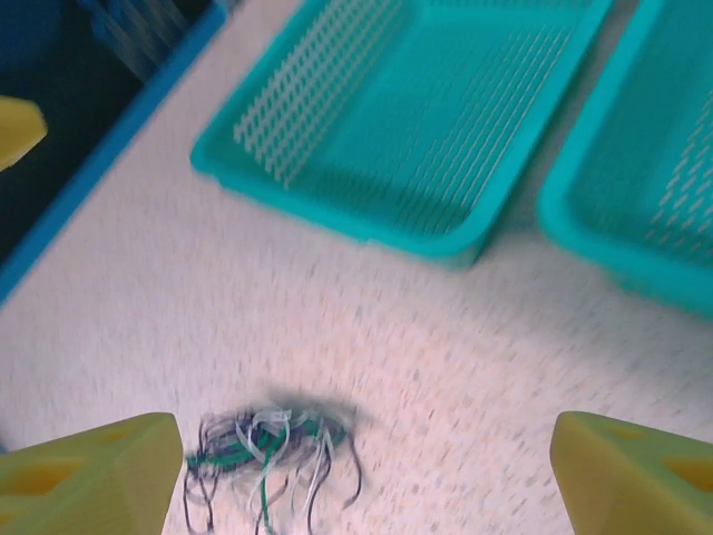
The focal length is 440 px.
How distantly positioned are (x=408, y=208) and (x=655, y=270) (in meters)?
0.214

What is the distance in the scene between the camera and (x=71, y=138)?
0.629 m

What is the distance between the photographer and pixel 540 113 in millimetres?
246

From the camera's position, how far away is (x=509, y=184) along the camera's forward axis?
0.761 ft

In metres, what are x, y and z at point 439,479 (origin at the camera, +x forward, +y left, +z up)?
(0.279, -0.052, -0.134)

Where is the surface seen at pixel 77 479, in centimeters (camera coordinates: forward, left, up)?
(6.5, 4.2, -3.1)

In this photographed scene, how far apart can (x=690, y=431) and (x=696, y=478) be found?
22.4 centimetres

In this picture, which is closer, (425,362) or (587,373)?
(587,373)

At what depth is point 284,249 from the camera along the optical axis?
1.361 feet

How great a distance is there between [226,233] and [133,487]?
1.305 ft

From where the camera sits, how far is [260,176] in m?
0.402

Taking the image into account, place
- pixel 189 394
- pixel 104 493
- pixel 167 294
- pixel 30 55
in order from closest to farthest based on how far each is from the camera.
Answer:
pixel 104 493
pixel 189 394
pixel 167 294
pixel 30 55

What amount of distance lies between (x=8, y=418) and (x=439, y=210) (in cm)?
48.8

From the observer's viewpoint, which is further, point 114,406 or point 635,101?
point 114,406

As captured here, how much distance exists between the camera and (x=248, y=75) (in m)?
0.379

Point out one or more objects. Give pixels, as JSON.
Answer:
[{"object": "cables", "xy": [273, 451]}]

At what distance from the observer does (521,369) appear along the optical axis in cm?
29.0

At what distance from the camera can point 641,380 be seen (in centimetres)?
26.2
